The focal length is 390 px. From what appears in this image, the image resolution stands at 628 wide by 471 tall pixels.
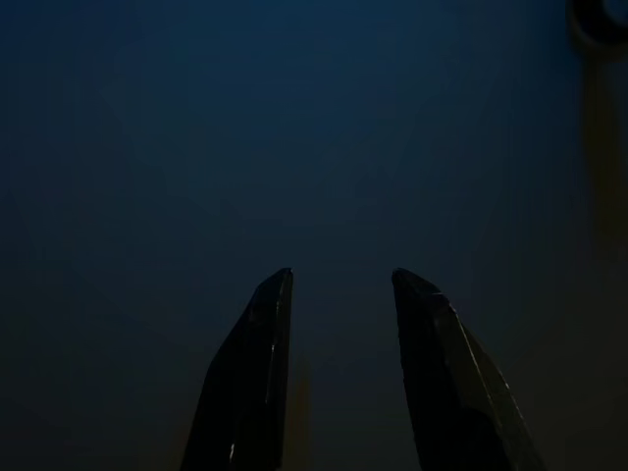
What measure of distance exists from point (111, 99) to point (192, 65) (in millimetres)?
35

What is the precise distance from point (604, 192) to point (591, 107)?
48mm

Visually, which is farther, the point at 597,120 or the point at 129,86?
the point at 597,120

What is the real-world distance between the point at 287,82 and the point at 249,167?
0.039 m

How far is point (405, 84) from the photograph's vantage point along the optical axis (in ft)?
0.583

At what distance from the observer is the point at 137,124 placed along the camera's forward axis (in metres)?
0.158

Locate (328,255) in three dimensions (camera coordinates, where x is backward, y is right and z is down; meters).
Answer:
(-0.184, 0.007, 0.009)

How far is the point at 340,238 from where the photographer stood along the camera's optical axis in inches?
7.28

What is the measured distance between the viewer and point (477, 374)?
0.069 metres

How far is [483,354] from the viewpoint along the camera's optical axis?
0.073 meters

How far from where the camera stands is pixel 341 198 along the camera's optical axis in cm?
18.3

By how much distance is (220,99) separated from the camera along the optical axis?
0.162 m

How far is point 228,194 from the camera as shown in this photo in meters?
0.172

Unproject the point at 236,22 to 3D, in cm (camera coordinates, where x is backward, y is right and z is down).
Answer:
(-15.7, -3.1, -8.7)

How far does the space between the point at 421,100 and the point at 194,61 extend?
0.333 feet

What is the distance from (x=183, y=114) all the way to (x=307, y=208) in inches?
2.61

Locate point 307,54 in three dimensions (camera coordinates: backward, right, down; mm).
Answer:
(-165, -3, -77)

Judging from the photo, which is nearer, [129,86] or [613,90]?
[129,86]

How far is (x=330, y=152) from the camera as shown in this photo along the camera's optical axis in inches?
6.97

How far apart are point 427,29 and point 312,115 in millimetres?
65
